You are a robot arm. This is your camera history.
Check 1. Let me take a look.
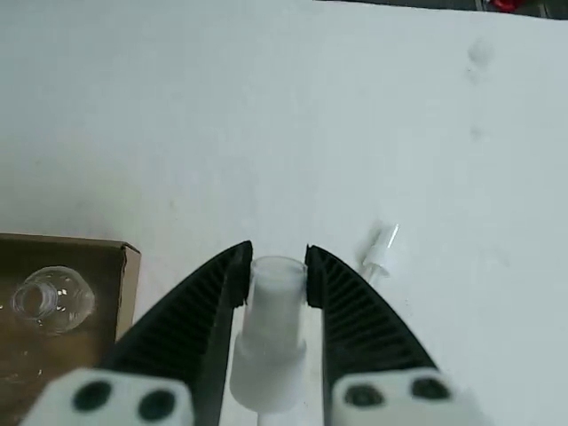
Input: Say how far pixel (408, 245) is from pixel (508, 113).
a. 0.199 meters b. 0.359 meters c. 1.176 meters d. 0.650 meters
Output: a
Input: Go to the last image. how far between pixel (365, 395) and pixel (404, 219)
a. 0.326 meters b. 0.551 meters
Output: a
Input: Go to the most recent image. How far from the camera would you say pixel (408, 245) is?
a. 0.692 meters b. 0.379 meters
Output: b
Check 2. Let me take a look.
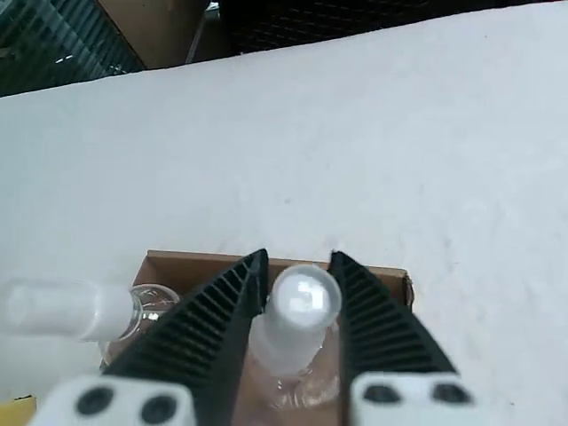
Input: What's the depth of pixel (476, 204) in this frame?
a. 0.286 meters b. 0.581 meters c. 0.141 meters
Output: a
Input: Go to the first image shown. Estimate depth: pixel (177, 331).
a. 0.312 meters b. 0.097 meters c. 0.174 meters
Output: b
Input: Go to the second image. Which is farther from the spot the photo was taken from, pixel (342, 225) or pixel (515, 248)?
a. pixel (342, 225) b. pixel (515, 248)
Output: a
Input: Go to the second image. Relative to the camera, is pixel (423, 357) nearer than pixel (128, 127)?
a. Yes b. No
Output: a
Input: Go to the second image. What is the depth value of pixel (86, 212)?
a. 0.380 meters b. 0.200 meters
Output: a
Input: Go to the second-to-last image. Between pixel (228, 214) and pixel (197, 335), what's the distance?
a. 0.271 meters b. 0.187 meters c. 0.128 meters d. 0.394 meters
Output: a
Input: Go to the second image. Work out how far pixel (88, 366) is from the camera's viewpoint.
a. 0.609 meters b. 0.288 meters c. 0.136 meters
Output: b
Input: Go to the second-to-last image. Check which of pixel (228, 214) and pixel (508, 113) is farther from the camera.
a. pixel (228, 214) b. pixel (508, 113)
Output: b
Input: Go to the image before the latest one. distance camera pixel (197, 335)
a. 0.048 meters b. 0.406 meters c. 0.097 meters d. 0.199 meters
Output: c
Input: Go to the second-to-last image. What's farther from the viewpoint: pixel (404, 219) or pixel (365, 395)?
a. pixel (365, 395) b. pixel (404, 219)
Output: b
